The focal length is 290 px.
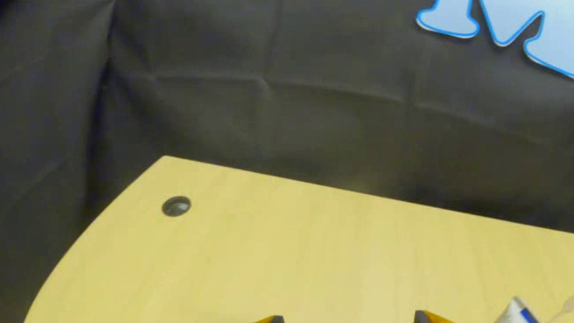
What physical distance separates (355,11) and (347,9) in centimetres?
1.7

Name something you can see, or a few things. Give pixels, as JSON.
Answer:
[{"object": "toothbrush", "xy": [565, 307]}]

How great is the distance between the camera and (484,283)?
1.070ft

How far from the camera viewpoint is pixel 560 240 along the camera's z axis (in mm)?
385

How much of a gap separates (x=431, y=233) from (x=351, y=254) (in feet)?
0.57

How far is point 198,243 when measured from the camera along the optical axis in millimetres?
409

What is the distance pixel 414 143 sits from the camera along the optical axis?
1.883 ft

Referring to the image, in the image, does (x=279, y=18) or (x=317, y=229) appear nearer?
(x=317, y=229)

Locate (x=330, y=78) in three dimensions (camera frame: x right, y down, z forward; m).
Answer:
(0.086, -0.208, 0.580)

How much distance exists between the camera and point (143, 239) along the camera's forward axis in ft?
1.32

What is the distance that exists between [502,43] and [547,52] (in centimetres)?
10.7

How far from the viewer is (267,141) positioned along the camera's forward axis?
0.69 meters

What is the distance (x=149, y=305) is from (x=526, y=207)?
82.7cm

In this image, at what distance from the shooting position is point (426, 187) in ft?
1.98

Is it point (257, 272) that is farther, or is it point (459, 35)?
point (459, 35)

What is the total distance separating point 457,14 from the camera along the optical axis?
41.0cm

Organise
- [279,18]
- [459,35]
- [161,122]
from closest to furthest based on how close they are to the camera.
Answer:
[459,35], [279,18], [161,122]

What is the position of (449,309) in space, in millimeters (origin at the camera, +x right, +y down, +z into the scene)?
(225, 241, 294)
